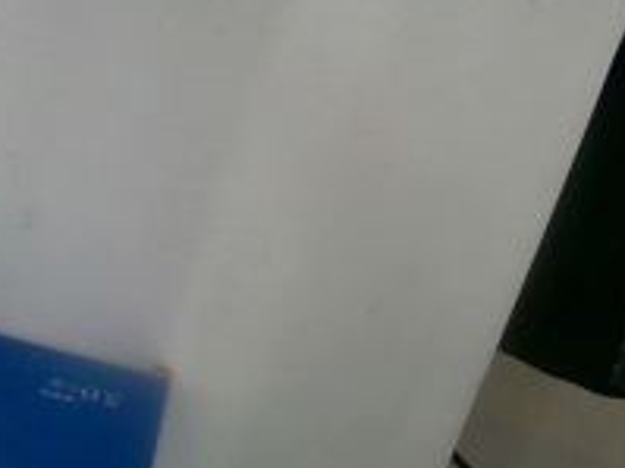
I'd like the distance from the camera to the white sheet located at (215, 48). 27.3 centimetres.
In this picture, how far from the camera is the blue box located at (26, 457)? 24.5 centimetres.
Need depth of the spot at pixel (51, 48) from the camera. 26.6 centimetres.
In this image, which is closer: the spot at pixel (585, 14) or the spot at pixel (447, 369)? The spot at pixel (585, 14).
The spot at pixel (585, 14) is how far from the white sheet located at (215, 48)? 15.0 centimetres.
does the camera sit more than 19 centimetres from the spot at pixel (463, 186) Yes.
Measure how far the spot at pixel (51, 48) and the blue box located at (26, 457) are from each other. 16.0 centimetres.
